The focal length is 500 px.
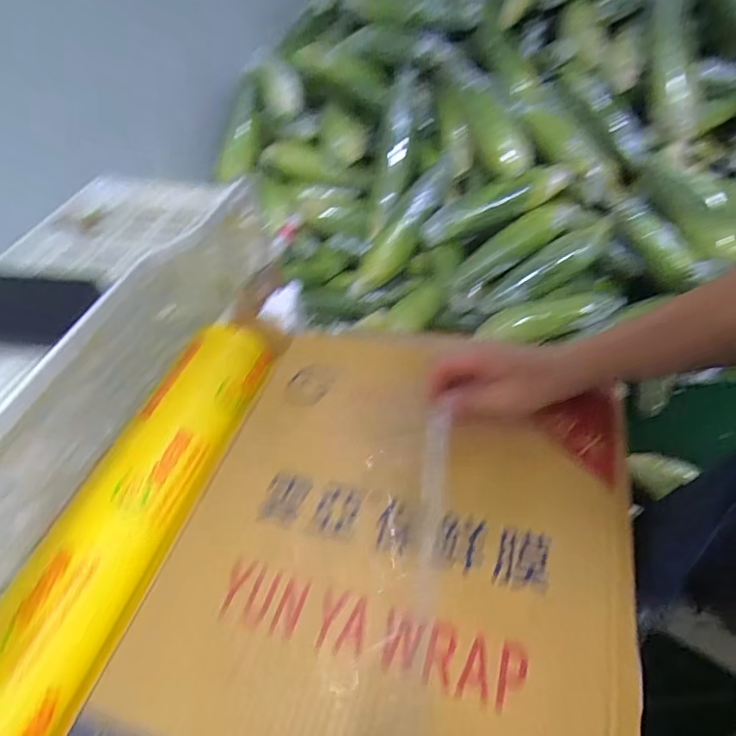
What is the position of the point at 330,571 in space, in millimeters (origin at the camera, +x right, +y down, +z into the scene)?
(-27, 147, 362)

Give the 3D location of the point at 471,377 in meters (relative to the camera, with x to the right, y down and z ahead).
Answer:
(0.084, 0.008, 0.404)

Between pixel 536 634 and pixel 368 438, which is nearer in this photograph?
pixel 536 634

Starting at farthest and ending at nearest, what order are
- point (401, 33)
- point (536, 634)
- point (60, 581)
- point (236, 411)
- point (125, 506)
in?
point (401, 33) → point (236, 411) → point (125, 506) → point (60, 581) → point (536, 634)

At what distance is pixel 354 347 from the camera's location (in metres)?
0.527

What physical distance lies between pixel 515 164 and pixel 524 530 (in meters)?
0.619

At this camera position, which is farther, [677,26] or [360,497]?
[677,26]

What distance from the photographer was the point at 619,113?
2.662 ft

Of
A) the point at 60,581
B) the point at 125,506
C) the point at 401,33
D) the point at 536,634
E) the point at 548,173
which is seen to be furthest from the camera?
the point at 401,33

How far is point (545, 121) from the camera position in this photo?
2.674 ft

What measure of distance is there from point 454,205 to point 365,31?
38.6cm

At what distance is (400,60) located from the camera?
88.2 cm

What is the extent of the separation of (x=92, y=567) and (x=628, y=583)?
0.395 meters

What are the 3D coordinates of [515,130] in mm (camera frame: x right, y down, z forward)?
(235, -379, 799)

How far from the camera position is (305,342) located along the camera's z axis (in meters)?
0.526

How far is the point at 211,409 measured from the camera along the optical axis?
0.499m

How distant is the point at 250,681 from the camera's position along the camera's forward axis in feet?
1.057

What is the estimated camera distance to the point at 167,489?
445 millimetres

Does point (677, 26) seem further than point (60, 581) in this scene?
Yes

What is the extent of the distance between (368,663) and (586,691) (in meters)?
0.133

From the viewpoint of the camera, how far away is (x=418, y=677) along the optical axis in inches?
12.47

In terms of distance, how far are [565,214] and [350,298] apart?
0.382 meters

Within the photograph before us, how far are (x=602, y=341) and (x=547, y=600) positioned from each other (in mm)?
198
